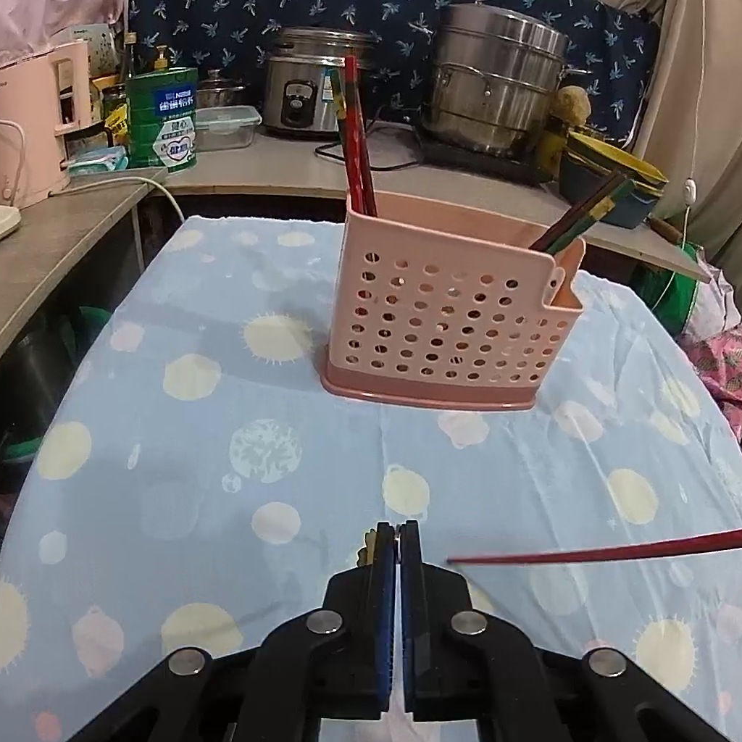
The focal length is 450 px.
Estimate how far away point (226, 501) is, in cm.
26.6
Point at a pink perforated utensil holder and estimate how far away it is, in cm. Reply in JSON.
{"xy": [446, 315], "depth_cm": 29.8}
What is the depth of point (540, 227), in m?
0.32
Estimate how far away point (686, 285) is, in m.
0.87
